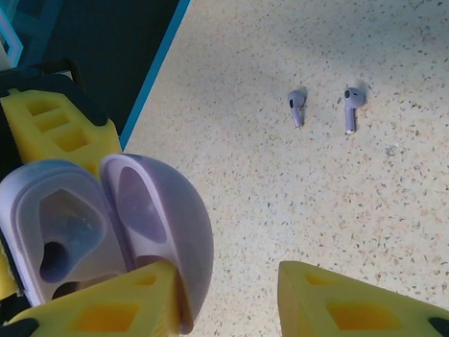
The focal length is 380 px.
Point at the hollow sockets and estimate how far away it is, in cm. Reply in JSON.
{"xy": [60, 237], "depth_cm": 8.4}
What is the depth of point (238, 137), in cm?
38.8
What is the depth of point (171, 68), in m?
0.59
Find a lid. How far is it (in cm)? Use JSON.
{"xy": [155, 222], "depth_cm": 8.4}
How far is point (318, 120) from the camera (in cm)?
30.5
